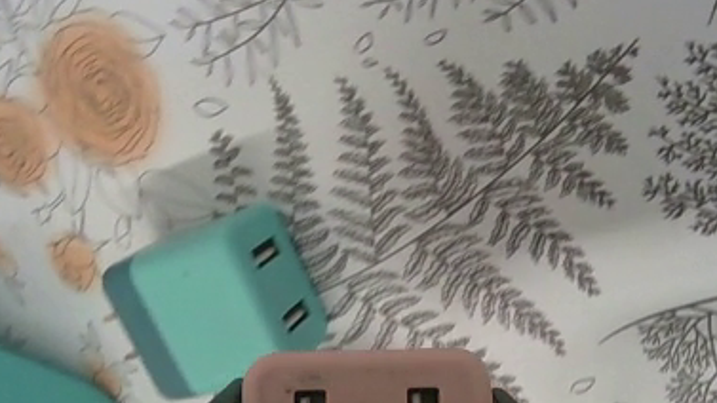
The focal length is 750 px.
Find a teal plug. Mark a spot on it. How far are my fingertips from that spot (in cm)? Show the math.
Where the fingertips would meet: pixel (373, 401), depth ≈ 14.9 cm
Teal plug: pixel (219, 297), depth ≈ 18.1 cm
Ahead = object depth - fingertip depth = 18.1 - 14.9 = 3.2 cm
Right of the fingertips ≈ -3.8 cm
Down from the fingertips ≈ -2.1 cm
Straight-line distance = √(ahead² + right² + down²) = √(3.2² + (-3.8)² + (-2.1)²) = 5.4 cm
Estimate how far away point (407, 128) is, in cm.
17.2
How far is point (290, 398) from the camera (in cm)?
11.7
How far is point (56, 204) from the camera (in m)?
0.23
